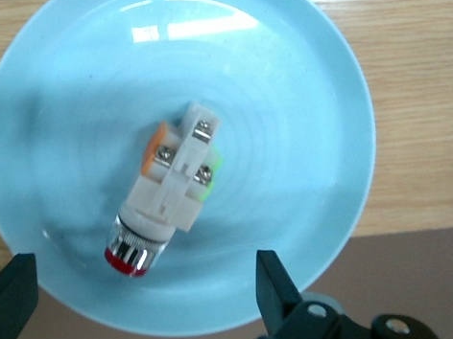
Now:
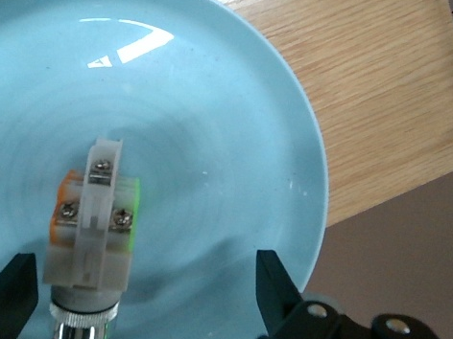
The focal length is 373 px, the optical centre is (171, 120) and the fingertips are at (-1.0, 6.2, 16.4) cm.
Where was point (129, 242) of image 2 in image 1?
[204, 194]
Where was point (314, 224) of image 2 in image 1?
[340, 231]
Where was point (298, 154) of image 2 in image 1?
[347, 168]
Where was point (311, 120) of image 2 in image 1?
[370, 143]
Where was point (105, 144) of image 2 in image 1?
[204, 109]
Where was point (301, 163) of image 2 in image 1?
[346, 176]
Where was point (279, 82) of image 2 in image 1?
[354, 104]
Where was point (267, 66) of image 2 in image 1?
[347, 87]
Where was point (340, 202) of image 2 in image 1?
[362, 221]
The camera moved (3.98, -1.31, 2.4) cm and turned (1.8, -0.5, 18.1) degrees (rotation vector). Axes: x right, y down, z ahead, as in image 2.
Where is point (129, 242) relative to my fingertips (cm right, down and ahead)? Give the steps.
In image 1: (204, 194)
Lens distortion: small
Without the rotation = (204, 194) rotated by (-1.8, 0.5, -18.1) degrees = (231, 192)
Shift in x = 231 - 129 = 102 px
Pixels from centre = 231 - 171 = 60 px
Depth = (focal length * move right - pixels from centre * move ahead) / shift = (373 * 3.98 - 60 * 2.4) / 102 = (1484.54 - 144) / 102 = 1340.54 / 102 = 13.1 cm
Right of the camera = (x - centre x) * depth / focal length = (129 - 171) * 13.1 / 373 = -1.5 cm
Down from the camera = (y - centre y) * depth / focal length = (242 - 120) * 13.1 / 373 = 4.3 cm
Offset = (right, down, depth) - fingertips = (-1.5, 4.3, 13.1) - (-1.0, 6.2, 16.4) = (-0.5, -1.9, -3.3) cm
Would the fingertips close on that exact spot? no
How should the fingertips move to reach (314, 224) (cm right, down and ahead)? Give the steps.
In image 1: (340, 231)
Lens distortion: small
Without the rotation = (340, 231) rotated by (-1.8, 0.5, -18.1) degrees = (374, 185)
Shift in x = 374 - 314 = 60 px
Pixels from centre = 374 - 171 = 203 px
Depth = (focal length * move right - pixels from centre * move ahead) / shift = (373 * 3.98 - 203 * 2.4) / 60 = (1484.54 - 487.2) / 60 = 997.34 / 60 = 16.6 cm
Right of the camera = (x - centre x) * depth / focal length = (314 - 171) * 16.6 / 373 = 6.4 cm
Down from the camera = (y - centre y) * depth / focal length = (224 - 120) * 16.6 / 373 = 4.6 cm
Offset = (right, down, depth) - fingertips = (6.4, 4.6, 16.6) - (-1.0, 6.2, 16.4) = (7.4, -1.6, 0.2) cm
Would the fingertips close on that exact spot? no
